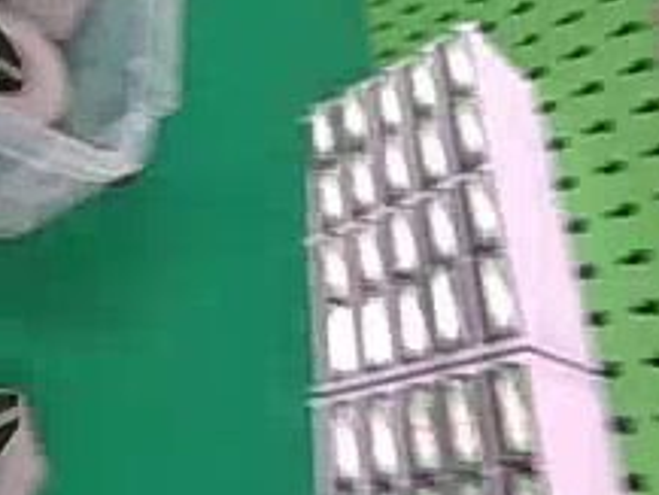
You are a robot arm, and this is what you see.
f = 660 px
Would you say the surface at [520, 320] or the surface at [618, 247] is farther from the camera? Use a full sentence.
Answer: As for the surface at [520, 320] and the surface at [618, 247], the farther away is the surface at [618, 247].
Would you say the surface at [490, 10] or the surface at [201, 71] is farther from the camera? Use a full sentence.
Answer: As for the surface at [490, 10] and the surface at [201, 71], the farther away is the surface at [490, 10].
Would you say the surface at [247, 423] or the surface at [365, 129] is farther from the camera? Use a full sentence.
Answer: As for the surface at [247, 423] and the surface at [365, 129], the farther away is the surface at [365, 129].
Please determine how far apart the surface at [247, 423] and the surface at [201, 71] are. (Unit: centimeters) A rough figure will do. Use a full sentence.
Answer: The distance separating the surface at [247, 423] and the surface at [201, 71] is roughly 35 cm.
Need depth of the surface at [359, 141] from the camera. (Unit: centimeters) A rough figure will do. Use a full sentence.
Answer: In this image, the depth of the surface at [359, 141] is roughly 69 cm.
